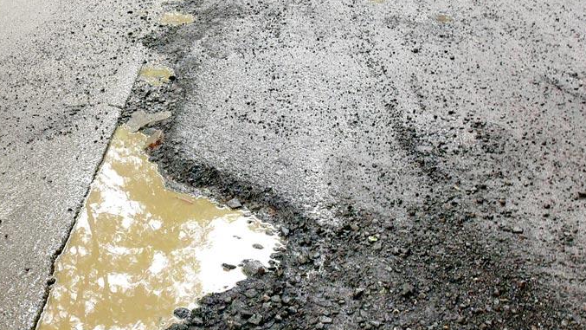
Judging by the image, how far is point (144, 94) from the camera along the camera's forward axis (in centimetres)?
546

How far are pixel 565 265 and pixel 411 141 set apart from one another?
4.78 ft

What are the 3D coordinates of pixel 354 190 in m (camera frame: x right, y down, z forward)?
(0.33, 0.14, 4.22)

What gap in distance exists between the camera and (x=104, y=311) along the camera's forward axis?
3287 millimetres

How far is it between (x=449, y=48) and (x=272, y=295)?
3.89 meters

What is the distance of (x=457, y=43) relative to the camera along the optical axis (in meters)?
6.70

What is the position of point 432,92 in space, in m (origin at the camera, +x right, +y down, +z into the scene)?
(1.01, -0.52, 5.63)

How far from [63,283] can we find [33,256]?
0.25 m

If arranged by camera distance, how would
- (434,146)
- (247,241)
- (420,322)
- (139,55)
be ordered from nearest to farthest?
(420,322)
(247,241)
(434,146)
(139,55)

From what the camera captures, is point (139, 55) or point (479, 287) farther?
point (139, 55)

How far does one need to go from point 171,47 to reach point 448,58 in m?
2.28

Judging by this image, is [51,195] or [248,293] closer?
[248,293]

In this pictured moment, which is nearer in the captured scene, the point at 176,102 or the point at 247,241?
the point at 247,241

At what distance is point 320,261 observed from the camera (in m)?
3.57

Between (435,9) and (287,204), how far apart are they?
14.0 feet

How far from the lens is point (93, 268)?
3.59 m

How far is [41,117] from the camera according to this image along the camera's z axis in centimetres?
509

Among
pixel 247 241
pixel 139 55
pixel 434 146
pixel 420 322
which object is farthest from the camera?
pixel 139 55

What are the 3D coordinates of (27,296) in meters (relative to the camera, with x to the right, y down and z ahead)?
(-1.16, 0.58, 3.31)

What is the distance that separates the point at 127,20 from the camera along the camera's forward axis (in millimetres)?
7118

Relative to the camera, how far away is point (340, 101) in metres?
5.43

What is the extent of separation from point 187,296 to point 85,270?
22.0 inches

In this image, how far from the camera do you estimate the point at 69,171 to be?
173 inches
